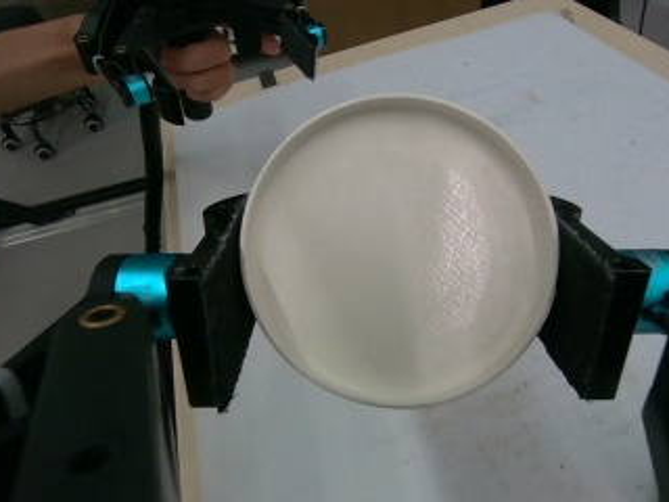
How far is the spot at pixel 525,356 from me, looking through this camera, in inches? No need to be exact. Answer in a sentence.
The spot at pixel 525,356 sits 11 inches from the camera.

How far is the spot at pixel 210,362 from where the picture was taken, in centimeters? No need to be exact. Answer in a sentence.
The distance from the camera to the spot at pixel 210,362 is 8 centimeters.

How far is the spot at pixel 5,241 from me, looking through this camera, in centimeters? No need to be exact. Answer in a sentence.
The spot at pixel 5,241 sits 154 centimeters from the camera.

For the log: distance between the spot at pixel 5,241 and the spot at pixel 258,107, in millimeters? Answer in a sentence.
The spot at pixel 5,241 and the spot at pixel 258,107 are 1418 millimeters apart.

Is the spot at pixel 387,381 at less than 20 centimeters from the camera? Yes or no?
yes

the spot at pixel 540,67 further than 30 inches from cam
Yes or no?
no

